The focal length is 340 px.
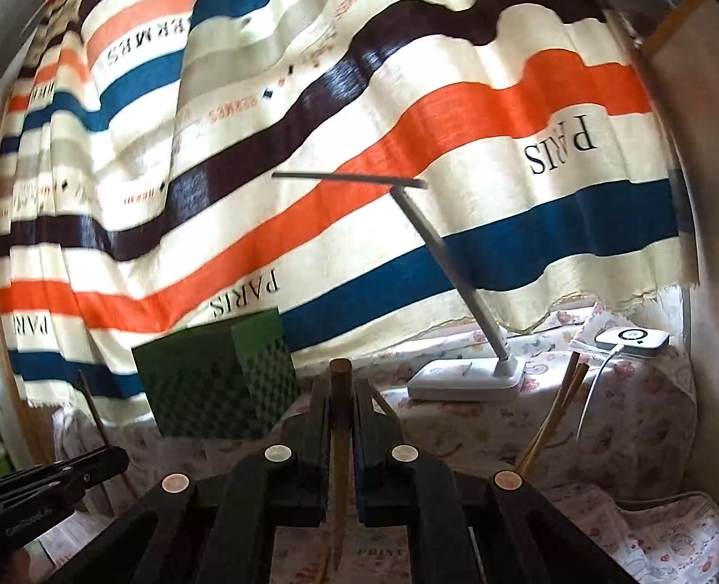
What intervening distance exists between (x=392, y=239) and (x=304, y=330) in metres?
0.184

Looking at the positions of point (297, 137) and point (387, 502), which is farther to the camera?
point (297, 137)

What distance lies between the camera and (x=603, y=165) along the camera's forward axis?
0.226 m

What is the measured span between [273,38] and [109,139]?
347 millimetres

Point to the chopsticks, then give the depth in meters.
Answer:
(553, 419), 0.229 meters

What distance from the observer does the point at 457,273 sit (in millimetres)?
341

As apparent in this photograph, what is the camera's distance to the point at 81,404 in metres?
0.423

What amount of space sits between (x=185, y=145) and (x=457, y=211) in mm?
350

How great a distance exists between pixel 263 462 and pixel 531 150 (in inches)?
15.22

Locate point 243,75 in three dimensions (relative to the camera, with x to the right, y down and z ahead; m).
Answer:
(-0.170, -0.330, 0.407)

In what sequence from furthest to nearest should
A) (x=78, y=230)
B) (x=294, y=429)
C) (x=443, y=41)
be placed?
(x=78, y=230)
(x=443, y=41)
(x=294, y=429)

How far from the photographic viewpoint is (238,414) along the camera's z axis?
34.3 centimetres

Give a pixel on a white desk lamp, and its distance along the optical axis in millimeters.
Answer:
(471,375), 342 millimeters

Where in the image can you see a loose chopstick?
(321,580)

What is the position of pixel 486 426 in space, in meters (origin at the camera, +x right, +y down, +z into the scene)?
(0.136, 0.141, 0.316)

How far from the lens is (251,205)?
0.456 meters

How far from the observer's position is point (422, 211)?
367 millimetres

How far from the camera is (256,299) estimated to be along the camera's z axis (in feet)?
1.616

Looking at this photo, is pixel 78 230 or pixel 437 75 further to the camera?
pixel 78 230

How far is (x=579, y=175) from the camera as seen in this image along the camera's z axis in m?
0.251
